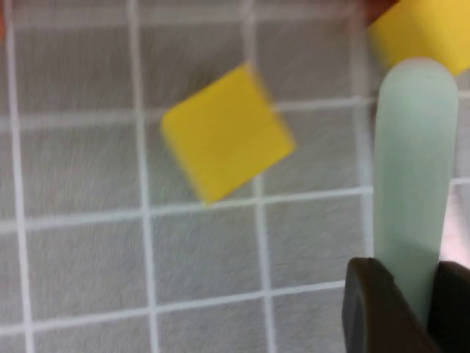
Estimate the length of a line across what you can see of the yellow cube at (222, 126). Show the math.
Actual span ~ 3.9 cm
Opposite edges: (200, 92), (253, 176)
Span in the image = sqrt((253 - 200)**2 + (176 - 92)**2) = 99 px
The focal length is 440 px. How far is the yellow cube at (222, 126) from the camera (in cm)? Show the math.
Depth = focal length * actual span / span in the image = 440 * 3.9 / 99 = 17.3 cm
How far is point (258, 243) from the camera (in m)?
0.20
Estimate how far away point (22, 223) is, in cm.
18.7
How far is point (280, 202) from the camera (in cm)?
20.6
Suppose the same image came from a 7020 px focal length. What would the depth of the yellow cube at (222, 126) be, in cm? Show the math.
Depth = focal length * actual span / span in the image = 7020 * 3.9 / 99 = 276.5 cm
